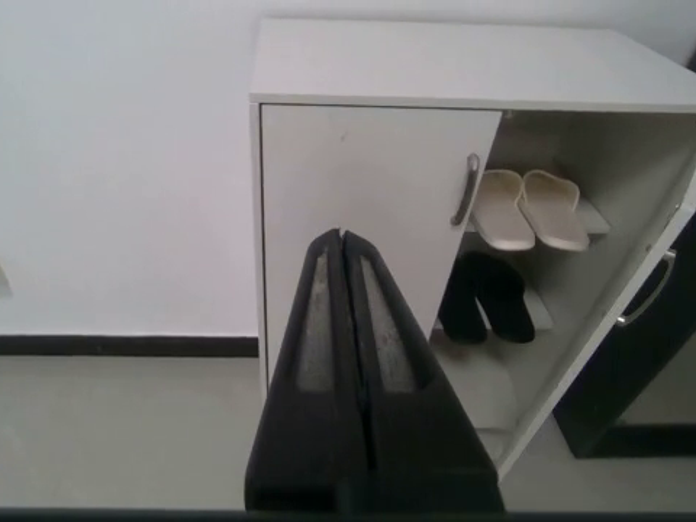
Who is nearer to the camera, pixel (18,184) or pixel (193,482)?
Pixel (18,184).
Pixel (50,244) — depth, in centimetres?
Roughly 89.8 cm.
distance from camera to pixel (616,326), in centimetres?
Roughly 92.5 cm.
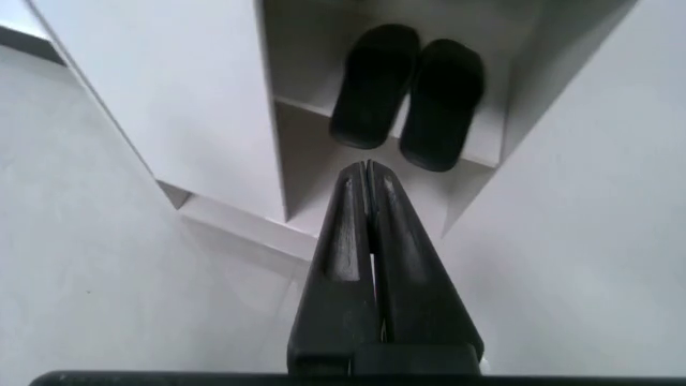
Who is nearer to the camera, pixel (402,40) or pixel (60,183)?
Pixel (402,40).
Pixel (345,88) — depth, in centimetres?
Roughly 48.2 cm.
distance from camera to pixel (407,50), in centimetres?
Roughly 48.1 cm.
